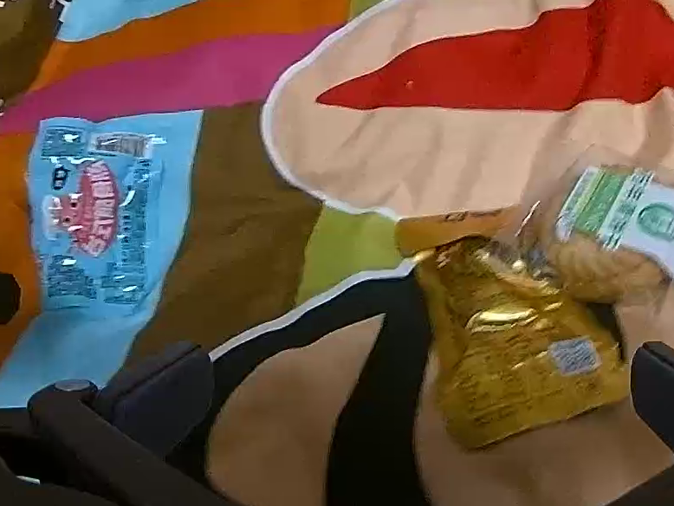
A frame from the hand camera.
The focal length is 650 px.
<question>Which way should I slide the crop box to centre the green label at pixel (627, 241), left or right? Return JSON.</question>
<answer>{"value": "right"}</answer>
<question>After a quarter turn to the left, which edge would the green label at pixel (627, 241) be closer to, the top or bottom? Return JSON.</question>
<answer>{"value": "top"}</answer>
